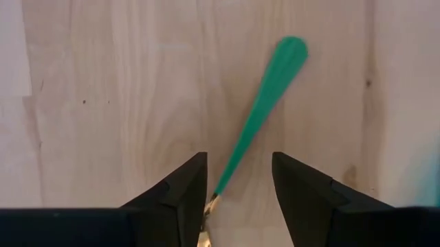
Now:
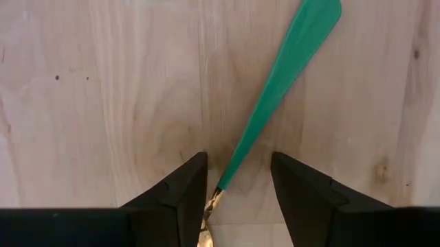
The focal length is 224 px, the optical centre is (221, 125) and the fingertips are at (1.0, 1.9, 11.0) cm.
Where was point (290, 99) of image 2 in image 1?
[273, 119]
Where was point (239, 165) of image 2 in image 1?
[233, 171]
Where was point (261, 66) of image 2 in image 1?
[248, 94]
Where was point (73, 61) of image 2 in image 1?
[99, 89]
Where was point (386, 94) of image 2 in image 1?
[348, 114]
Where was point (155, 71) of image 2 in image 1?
[164, 95]
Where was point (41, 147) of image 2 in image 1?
[65, 157]
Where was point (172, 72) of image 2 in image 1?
[178, 96]
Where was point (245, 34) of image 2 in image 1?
[235, 71]
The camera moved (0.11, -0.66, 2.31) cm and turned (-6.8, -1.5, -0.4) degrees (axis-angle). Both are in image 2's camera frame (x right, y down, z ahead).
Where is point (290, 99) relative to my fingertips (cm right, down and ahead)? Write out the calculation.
Match in image 1: (273, 119)
Lens distortion: small
Without the rotation = (273, 119) rotated by (6.8, 1.5, 0.4) degrees = (280, 92)
Disparity in x = 280 - 290 = -10 px
Pixels from centre = 280 - 221 = 59 px
Depth = (focal length × move right - pixels from centre × move ahead) / disparity = (224 × 0.11 - 59 × 2.31) / (-10) = (24.64 - 136.29) / (-10) = -111.65 / (-10) = 11.2 cm
Right of the camera = (x - centre x) × depth / focal length = (290 - 221) × 11.2 / 224 = 3.4 cm
Down from the camera = (y - centre y) × depth / focal length = (99 - 125) × 11.2 / 224 = -1.3 cm
Offset = (right, down, depth) - fingertips = (3.4, -1.3, 11.2) - (1.0, 1.9, 11.0) = (2.4, -3.2, 0.2) cm
Between the fingers? no
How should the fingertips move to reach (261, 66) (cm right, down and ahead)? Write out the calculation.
Match in image 1: (248, 94)
Lens distortion: small
Without the rotation = (248, 94) rotated by (6.8, 1.5, 0.4) degrees = (255, 66)
Disparity in x = 255 - 261 = -6 px, too small to triangulate
Depth by eye ≈ 9.9 cm
Right of the camera = (x - centre x) × depth / focal length = (261 - 221) × 9.9 / 224 = 1.8 cm
Down from the camera = (y - centre y) × depth / focal length = (66 - 125) × 9.9 / 224 = -2.6 cm
Offset = (right, down, depth) - fingertips = (1.8, -2.6, 9.9) - (1.0, 1.9, 11.0) = (0.8, -4.5, -1.1) cm
Between the fingers? no
